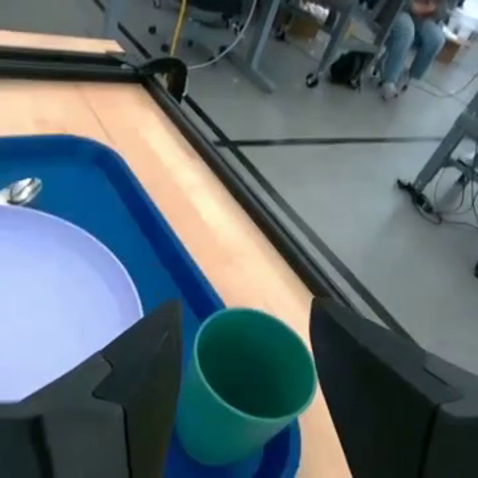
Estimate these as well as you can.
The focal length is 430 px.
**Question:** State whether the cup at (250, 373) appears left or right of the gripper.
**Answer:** right

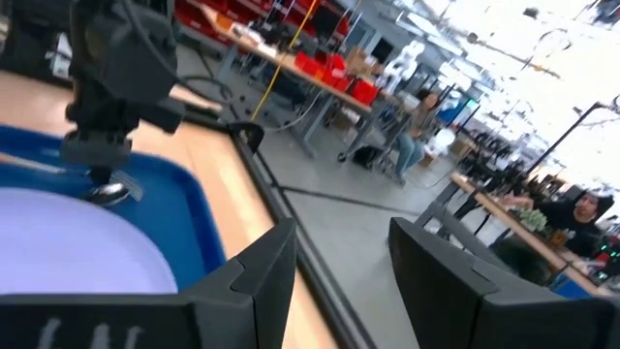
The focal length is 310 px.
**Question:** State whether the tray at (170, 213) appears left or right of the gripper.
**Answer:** left

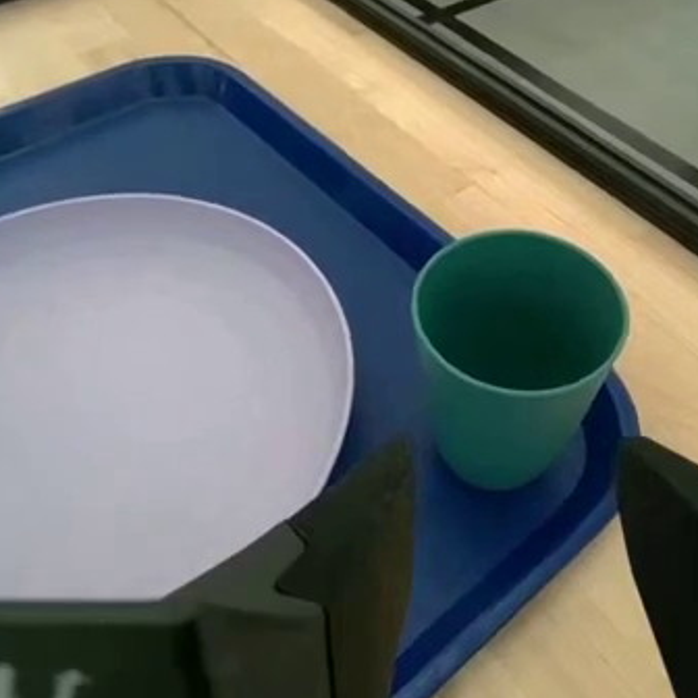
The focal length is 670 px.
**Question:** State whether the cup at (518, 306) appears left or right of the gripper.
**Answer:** right

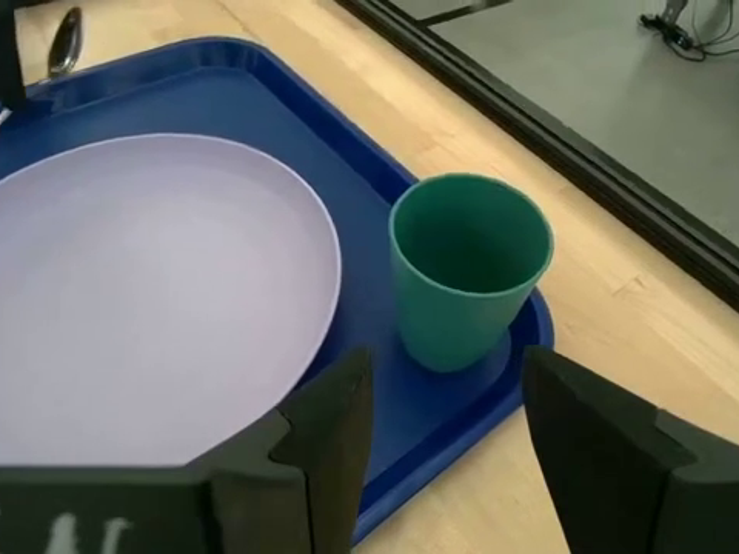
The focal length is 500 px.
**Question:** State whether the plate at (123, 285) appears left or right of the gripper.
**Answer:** left

